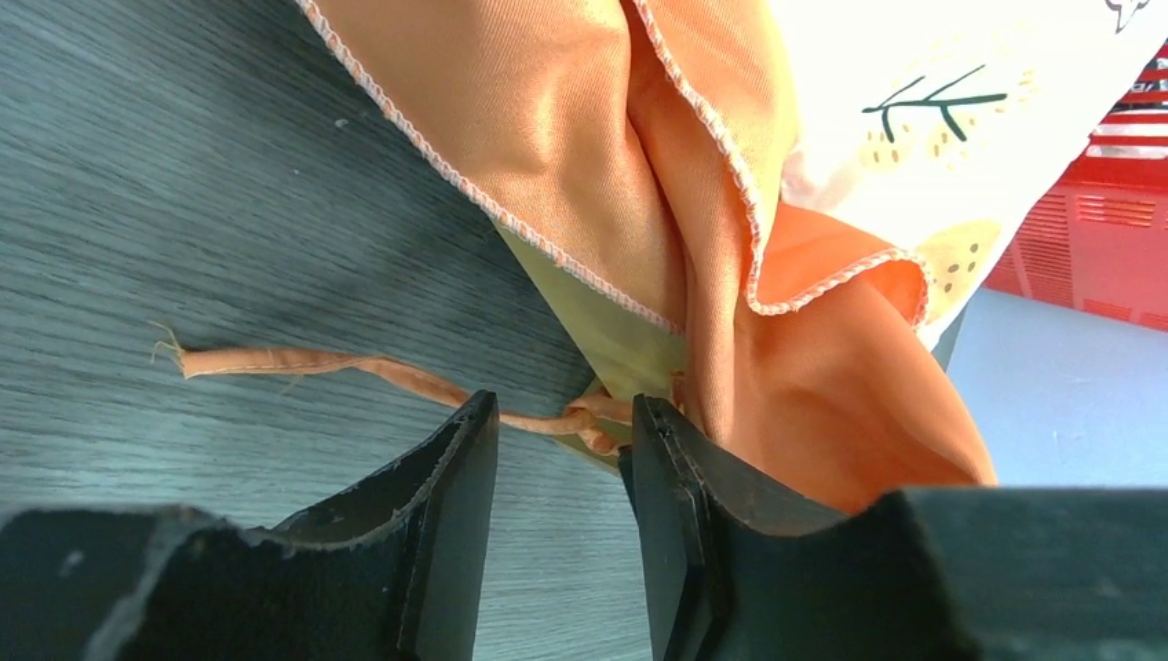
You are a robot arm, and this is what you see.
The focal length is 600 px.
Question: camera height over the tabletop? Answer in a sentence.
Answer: The lens's height over the tabletop is 0.170 meters.

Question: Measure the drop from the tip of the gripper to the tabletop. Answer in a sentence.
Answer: To bring its tips level with the tabletop, the hand must descend 0.072 meters.

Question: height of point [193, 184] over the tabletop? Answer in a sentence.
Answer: Measured up from the tabletop, point [193, 184] is at 0.000 meters.

